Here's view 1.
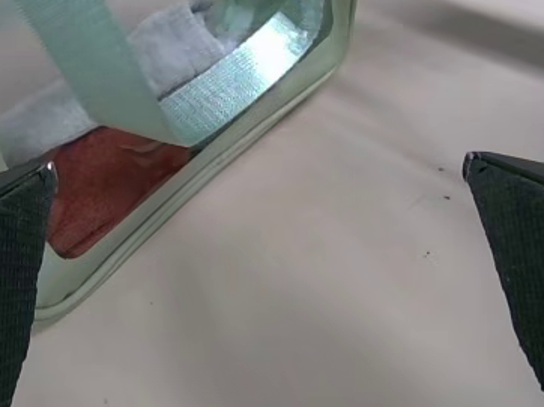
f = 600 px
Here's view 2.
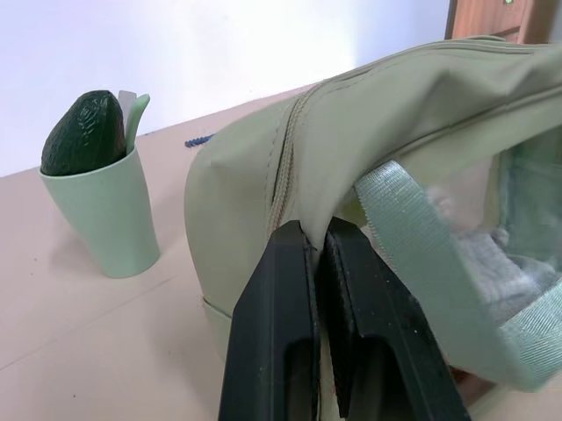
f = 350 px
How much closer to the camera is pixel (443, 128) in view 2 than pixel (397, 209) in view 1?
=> 0.168 metres
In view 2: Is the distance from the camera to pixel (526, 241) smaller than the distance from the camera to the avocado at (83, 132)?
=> Yes
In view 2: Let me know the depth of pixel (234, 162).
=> 0.123 metres
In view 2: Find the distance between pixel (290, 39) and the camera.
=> 0.754 metres
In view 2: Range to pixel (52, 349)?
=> 0.245 metres
